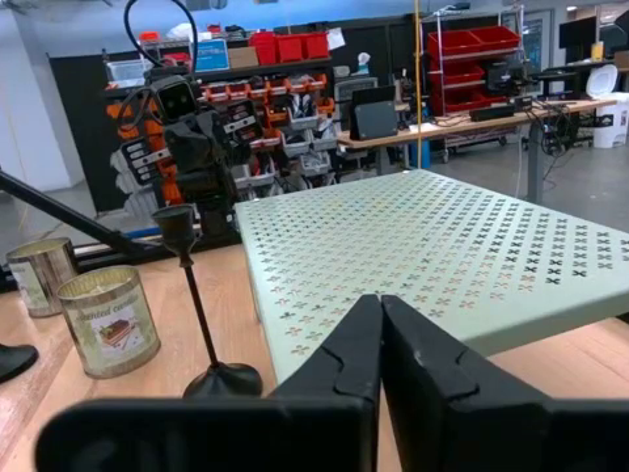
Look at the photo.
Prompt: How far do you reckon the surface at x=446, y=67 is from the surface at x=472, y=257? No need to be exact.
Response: 461 centimetres.

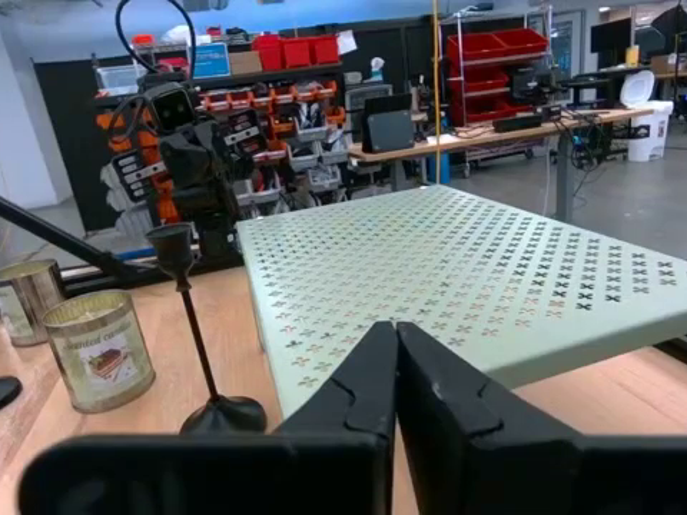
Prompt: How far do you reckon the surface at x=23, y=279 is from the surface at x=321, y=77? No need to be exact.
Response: 199 centimetres.

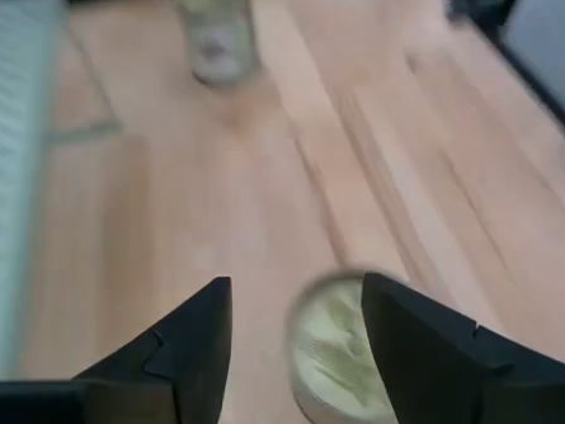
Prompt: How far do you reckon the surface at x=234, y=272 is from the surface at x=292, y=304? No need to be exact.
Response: 5 centimetres.

